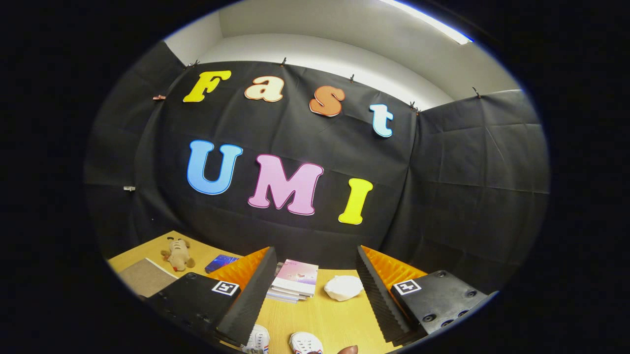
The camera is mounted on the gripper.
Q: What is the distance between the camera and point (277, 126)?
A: Approx. 833 millimetres
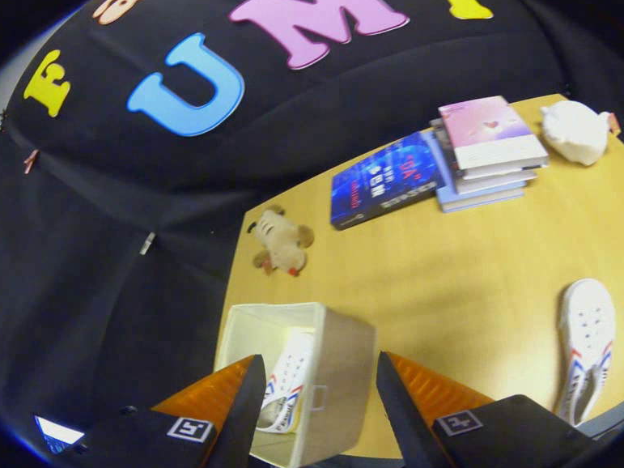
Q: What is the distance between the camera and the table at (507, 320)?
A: Approx. 282 millimetres
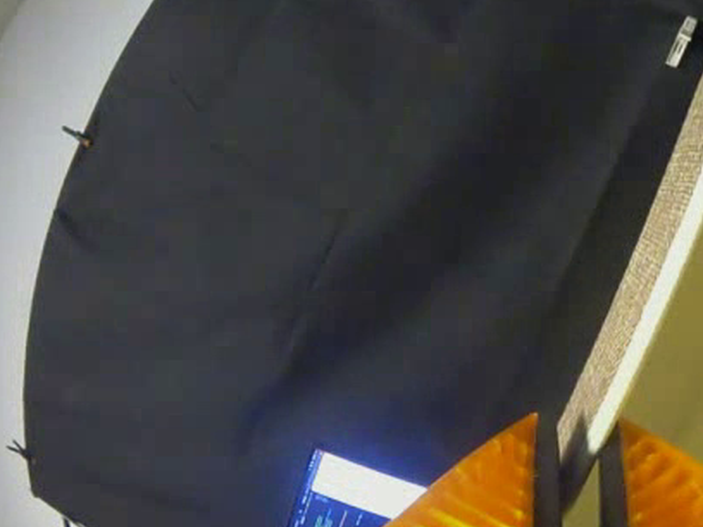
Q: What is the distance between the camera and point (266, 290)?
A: Approx. 1048 millimetres
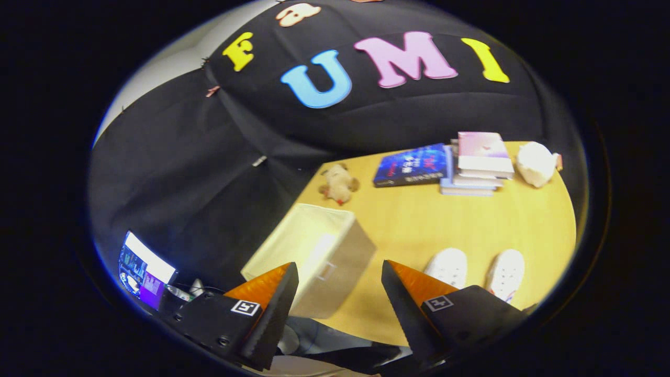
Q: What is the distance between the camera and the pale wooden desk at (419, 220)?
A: Approx. 426 millimetres
